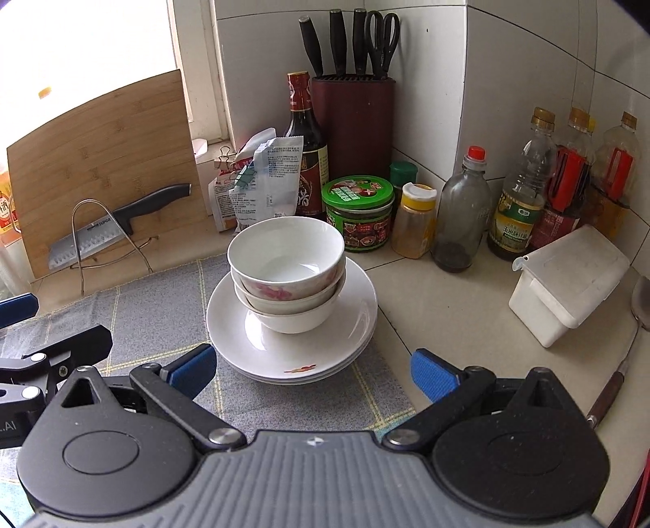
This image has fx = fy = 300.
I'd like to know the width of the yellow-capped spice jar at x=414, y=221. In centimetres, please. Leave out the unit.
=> 6
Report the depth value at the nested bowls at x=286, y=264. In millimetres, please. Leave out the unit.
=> 313
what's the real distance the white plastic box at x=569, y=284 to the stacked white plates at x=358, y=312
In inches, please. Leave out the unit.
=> 10
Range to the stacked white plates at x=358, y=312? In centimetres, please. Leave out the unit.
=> 31
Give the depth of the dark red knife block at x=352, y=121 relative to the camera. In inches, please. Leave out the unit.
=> 16
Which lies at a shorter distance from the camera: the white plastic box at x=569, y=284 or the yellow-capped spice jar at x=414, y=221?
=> white plastic box
